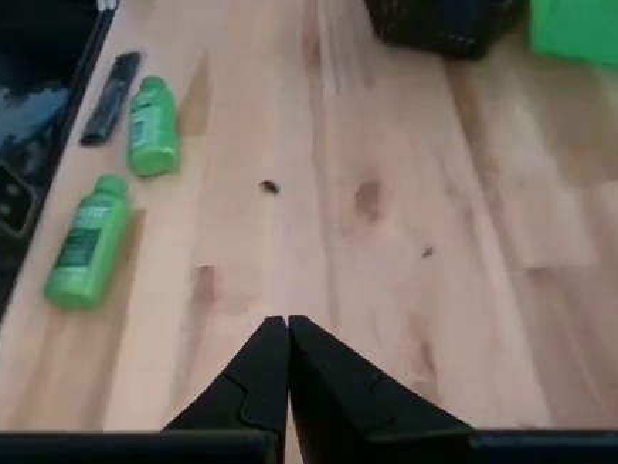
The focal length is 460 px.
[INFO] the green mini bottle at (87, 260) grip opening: 0.035 metres
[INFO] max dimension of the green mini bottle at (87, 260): 0.097 metres
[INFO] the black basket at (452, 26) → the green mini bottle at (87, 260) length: 0.298 metres
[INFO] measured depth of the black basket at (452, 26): 0.323 metres
